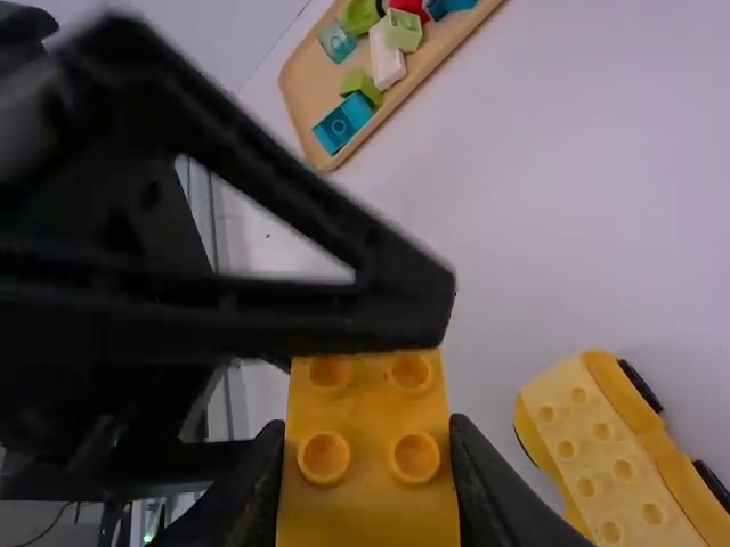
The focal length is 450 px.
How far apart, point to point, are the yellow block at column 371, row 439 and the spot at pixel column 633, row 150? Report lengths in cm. around 25.2 cm
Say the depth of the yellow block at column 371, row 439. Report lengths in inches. around 3.3 in
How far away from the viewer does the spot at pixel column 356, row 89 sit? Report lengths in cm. around 42.1 cm
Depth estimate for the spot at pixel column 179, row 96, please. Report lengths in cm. around 7.9 cm
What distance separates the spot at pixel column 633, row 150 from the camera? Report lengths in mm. around 255 mm
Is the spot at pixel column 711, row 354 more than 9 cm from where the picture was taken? yes
